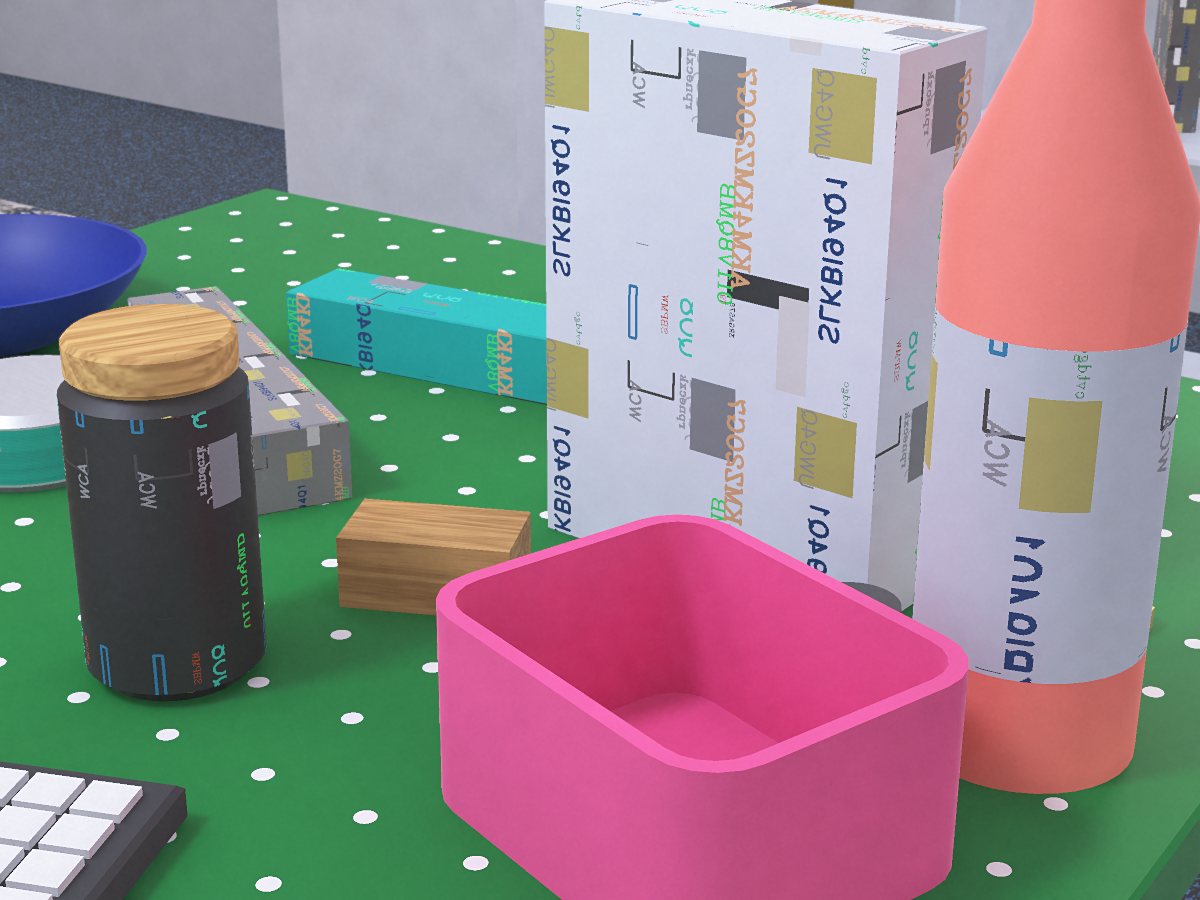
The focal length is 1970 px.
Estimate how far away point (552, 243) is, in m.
0.766
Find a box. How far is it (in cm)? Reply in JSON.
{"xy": [749, 267], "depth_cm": 70.9}
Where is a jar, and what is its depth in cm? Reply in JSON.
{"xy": [162, 500], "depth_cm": 64.8}
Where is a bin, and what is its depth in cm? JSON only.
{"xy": [701, 688], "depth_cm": 68.0}
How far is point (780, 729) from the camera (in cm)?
65.0
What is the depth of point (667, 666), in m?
0.679
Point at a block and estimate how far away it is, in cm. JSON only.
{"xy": [421, 551], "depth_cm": 73.4}
